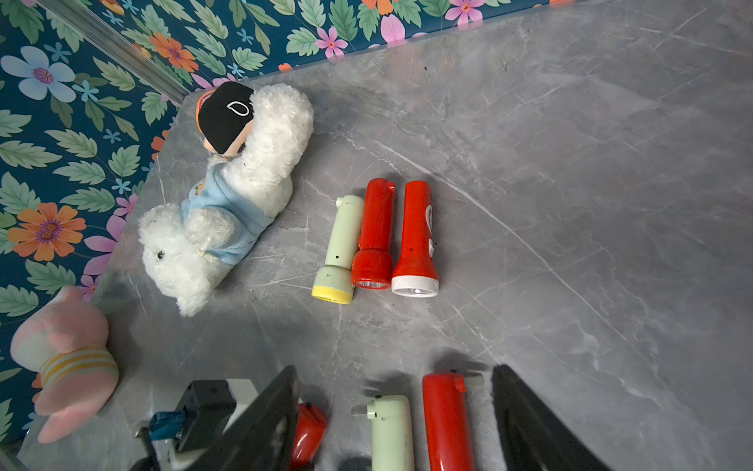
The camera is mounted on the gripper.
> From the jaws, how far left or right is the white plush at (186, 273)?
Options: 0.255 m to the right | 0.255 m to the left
0.255 m to the left
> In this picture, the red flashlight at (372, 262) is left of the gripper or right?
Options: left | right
left
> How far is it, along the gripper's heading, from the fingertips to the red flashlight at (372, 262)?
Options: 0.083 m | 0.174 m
0.174 m
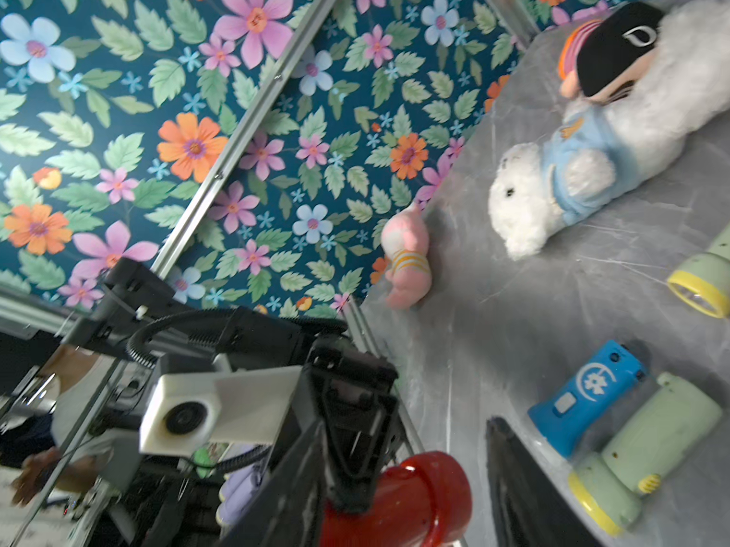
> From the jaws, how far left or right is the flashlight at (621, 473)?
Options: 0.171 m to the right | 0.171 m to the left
0.171 m to the right
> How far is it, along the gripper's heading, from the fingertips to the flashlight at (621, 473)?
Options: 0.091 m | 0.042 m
0.091 m
